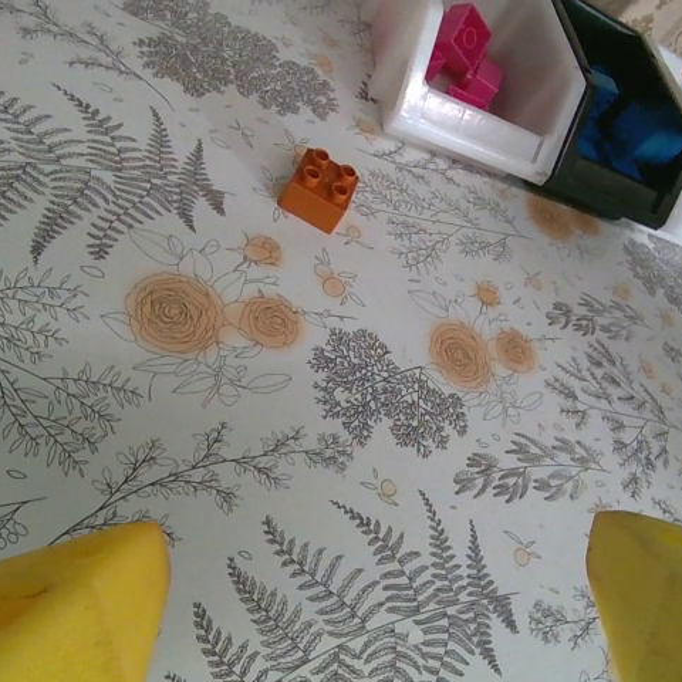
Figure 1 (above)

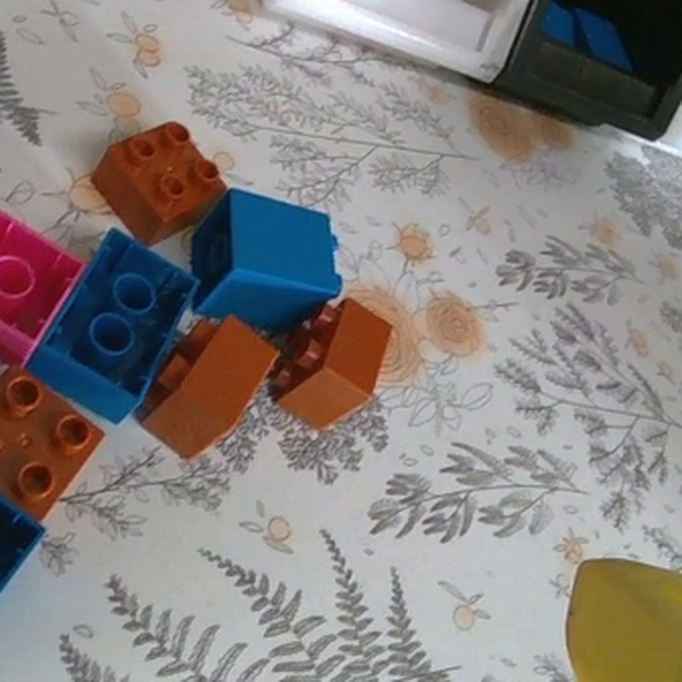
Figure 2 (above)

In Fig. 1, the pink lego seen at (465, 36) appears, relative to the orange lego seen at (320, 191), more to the right.
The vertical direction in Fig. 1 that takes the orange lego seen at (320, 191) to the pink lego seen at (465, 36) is up.
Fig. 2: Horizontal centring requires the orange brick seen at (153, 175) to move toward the right.
